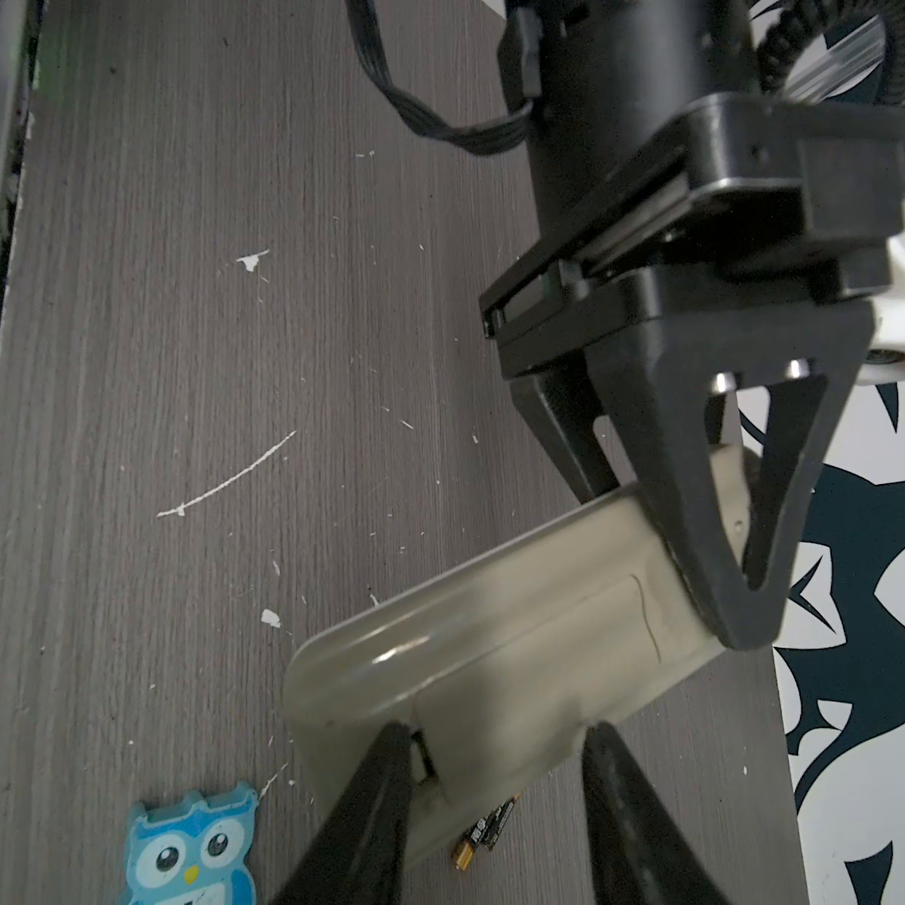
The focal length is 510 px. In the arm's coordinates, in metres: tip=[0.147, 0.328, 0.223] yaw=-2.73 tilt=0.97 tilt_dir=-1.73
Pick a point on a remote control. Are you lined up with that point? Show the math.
Remote control: pixel (499, 658)
Where the gripper would land, going straight down: (472, 742)
Offset right in the image ~ 0.004 m
Offset up in the image ~ 0.015 m
Image right, in the arm's axes = (cos(yaw), sin(yaw)) = (cos(-2.73), sin(-2.73)) = (-0.916, -0.400)
Image up, in the arm's axes = (-sin(yaw), cos(yaw)) = (0.400, -0.916)
Move = offset right * image right + offset up * image up = 0.004 * (-0.916, -0.400) + 0.015 * (0.400, -0.916) = (0.002, -0.015) m
New position = tip + move = (0.147, 0.328) + (0.002, -0.015) = (0.149, 0.313) m
Length of the move = sqrt(0.002**2 + (-0.015)**2) = 0.015 m
Lined up (within 0.02 m)? 0.015 < 0.02, so yes
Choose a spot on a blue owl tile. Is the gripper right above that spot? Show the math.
Blue owl tile: pixel (191, 849)
Where the gripper would land, going straight down: (472, 742)
Offset right in the image ~ -0.010 m
Offset up in the image ~ -0.063 m
Image right, in the arm's axes = (cos(yaw), sin(yaw)) = (cos(-2.73), sin(-2.73)) = (-0.916, -0.400)
Image up, in the arm's axes = (-sin(yaw), cos(yaw)) = (0.400, -0.916)
Move = offset right * image right + offset up * image up = -0.010 * (-0.916, -0.400) + (-0.063) * (0.400, -0.916) = (-0.016, 0.062) m
New position = tip + move = (0.147, 0.328) + (-0.016, 0.062) = (0.131, 0.390) m
Length of the move = sqrt((-0.016)**2 + 0.062**2) = 0.064 m
Lined up (within 0.02 m)? 0.064 >= 0.02, so no
